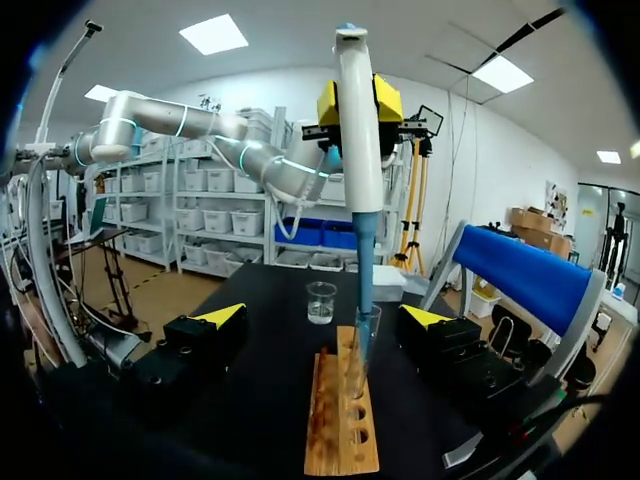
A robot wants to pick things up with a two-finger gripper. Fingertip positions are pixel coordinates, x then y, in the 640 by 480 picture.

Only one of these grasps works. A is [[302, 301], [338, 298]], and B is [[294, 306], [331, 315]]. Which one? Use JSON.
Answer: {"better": "A", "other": "misses"}

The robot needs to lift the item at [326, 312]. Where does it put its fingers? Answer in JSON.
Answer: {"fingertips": [[302, 298], [339, 301]]}

